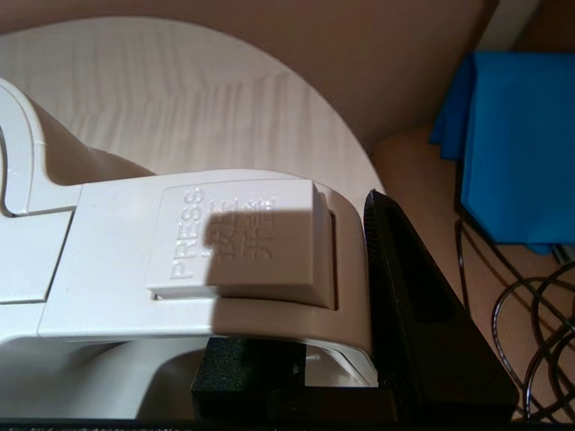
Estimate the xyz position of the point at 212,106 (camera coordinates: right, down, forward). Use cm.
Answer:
(-6.4, -9.3, 33.3)

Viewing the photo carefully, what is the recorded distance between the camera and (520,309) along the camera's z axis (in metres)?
0.507

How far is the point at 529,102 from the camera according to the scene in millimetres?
462

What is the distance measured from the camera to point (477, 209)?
470mm

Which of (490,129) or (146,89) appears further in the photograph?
(490,129)

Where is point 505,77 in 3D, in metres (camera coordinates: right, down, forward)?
(0.267, -0.169, 0.459)

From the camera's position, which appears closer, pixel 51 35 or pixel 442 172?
pixel 51 35

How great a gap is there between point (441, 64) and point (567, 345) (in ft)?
1.384

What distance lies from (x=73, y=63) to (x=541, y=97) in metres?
0.531

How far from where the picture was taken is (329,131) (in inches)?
12.01

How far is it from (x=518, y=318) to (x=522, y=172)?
195mm

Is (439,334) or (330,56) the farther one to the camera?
(330,56)

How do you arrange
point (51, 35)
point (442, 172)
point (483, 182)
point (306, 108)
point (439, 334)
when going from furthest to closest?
1. point (442, 172)
2. point (483, 182)
3. point (51, 35)
4. point (306, 108)
5. point (439, 334)

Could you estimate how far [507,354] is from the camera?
1.603 feet

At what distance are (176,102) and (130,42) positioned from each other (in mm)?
100

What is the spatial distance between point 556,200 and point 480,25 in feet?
0.826

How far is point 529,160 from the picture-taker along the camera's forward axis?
1.536 feet

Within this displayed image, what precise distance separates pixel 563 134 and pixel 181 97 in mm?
454

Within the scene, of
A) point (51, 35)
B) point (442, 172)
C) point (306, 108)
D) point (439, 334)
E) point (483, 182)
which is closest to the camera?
point (439, 334)

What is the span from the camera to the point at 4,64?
404 millimetres

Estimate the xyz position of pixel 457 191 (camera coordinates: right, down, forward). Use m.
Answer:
(0.265, -0.037, 0.590)

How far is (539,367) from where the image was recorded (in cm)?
47.6

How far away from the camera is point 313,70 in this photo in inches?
21.32
